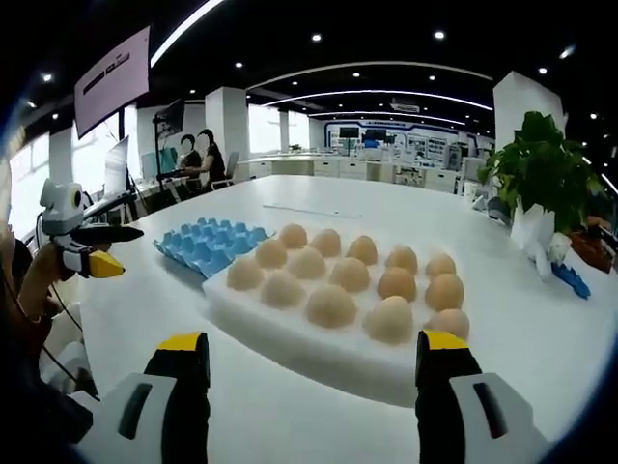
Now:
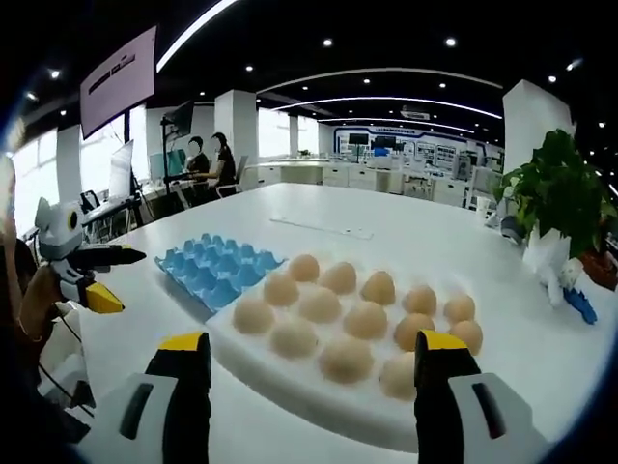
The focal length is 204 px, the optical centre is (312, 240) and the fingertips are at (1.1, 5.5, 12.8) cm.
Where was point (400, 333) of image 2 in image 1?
[382, 287]
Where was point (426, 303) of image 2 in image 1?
[406, 260]
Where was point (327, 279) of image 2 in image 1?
[314, 244]
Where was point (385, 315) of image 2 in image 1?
[368, 272]
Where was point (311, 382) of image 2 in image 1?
[298, 327]
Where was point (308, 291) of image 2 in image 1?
[296, 255]
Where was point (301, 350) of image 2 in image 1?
[289, 301]
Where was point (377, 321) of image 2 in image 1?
[359, 275]
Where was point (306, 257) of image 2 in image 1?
[294, 227]
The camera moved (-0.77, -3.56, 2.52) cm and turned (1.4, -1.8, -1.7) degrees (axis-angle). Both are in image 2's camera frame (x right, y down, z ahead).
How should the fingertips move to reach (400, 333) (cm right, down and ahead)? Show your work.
In image 1: (382, 287)
Lens distortion: too large to triangulate
Estimated depth ≈ 16.5 cm
Right of the camera ≈ 8.3 cm
Down from the camera ≈ 8.9 cm
From the fingertips = (right, down, depth) - fingertips = (8.3, 8.9, 16.5) - (1.1, 5.5, 12.8) = (7.2, 3.4, 3.7) cm
If I closed now, would that point be between the fingertips? no
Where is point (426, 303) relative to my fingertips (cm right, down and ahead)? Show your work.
In image 1: (406, 260)
Lens distortion: too large to triangulate
Estimated depth ≈ 19.0 cm
Right of the camera ≈ 12.4 cm
Down from the camera ≈ 6.9 cm
From the fingertips = (right, down, depth) - fingertips = (12.4, 6.9, 19.0) - (1.1, 5.5, 12.8) = (11.3, 1.4, 6.2) cm
If I closed now, would that point be between the fingertips? no
